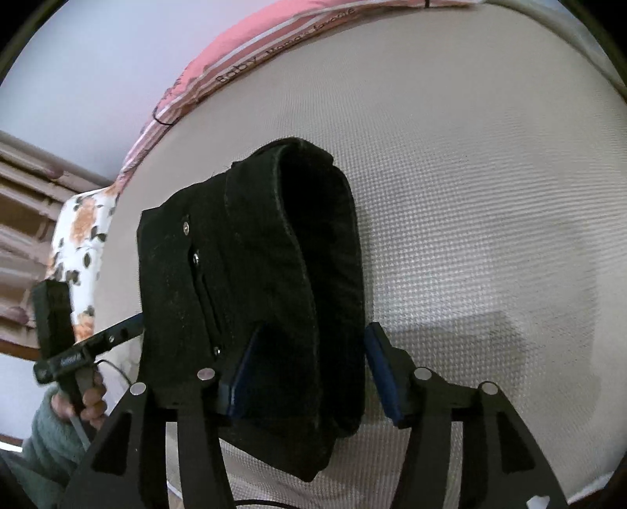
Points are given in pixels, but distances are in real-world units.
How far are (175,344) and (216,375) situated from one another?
5.45 inches

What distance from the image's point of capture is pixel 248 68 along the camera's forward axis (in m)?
0.318

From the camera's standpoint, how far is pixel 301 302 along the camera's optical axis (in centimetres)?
10.4

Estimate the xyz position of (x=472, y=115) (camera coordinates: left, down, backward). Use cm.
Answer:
(-12.3, -11.4, -12.6)

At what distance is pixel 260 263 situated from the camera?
11.5cm

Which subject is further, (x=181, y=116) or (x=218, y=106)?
(x=181, y=116)

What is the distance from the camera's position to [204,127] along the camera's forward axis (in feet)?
1.091

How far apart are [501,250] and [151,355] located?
0.322 metres

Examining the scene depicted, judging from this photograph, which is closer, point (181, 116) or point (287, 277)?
point (287, 277)

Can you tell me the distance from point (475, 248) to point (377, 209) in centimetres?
6.8

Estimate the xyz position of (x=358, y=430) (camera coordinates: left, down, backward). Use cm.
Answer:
(-2.8, 9.8, -11.6)

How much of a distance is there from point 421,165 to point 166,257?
209 millimetres

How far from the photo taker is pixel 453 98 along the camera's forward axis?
13.6 centimetres

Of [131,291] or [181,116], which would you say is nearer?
[131,291]

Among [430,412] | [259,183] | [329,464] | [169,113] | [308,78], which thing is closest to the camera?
[430,412]

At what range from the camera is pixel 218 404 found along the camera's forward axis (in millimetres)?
66

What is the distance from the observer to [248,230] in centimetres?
10.7

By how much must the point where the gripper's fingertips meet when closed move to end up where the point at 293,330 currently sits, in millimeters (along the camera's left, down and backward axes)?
(9, -6, 21)

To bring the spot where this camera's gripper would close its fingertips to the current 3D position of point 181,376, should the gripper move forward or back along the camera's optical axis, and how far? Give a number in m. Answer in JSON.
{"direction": "forward", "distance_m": 0.045}

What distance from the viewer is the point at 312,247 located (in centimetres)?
12.8

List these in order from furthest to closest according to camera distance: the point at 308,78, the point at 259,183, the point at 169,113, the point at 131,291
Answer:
the point at 169,113
the point at 131,291
the point at 308,78
the point at 259,183

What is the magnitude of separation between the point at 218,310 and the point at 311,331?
0.070 m

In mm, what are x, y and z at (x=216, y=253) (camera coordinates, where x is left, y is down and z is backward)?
(57, -7, -137)

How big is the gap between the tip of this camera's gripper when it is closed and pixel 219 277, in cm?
6.4

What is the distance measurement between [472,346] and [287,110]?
0.273 m

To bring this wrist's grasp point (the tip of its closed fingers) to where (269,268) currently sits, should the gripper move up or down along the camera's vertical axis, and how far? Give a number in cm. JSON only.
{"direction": "up", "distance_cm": 3.5}

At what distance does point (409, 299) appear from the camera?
127mm
